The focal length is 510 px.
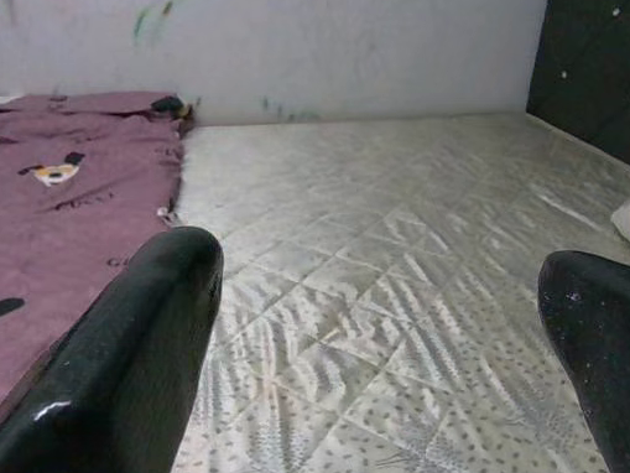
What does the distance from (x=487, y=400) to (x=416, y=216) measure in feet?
1.539

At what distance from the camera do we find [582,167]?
4.042ft

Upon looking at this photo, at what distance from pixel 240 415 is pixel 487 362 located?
0.316 metres

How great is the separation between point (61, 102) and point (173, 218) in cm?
61.2

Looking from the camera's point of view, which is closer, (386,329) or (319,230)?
(386,329)

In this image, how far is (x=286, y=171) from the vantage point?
1.175m

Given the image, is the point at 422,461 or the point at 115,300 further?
the point at 422,461

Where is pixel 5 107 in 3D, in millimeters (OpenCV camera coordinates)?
(-747, -314, 1267)

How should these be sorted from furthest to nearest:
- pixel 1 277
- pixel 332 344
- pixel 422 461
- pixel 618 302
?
pixel 1 277, pixel 332 344, pixel 422 461, pixel 618 302

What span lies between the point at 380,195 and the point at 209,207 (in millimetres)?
353

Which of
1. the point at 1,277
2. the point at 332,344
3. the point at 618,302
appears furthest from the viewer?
the point at 1,277

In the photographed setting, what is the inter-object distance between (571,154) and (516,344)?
85.5 cm

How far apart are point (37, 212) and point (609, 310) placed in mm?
1008

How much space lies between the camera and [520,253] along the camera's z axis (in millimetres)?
876

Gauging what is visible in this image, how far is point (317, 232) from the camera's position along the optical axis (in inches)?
36.52

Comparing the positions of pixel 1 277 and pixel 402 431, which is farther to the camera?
pixel 1 277

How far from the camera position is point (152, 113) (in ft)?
4.229

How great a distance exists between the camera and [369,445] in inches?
21.15

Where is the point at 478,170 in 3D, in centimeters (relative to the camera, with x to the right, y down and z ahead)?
(40.0, -16.2, 120.7)

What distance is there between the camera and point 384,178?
1150 mm

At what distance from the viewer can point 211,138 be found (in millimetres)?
1354

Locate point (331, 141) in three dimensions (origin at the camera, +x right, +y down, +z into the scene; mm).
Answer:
(44, -254, 1350)

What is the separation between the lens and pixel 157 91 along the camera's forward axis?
1.391 metres
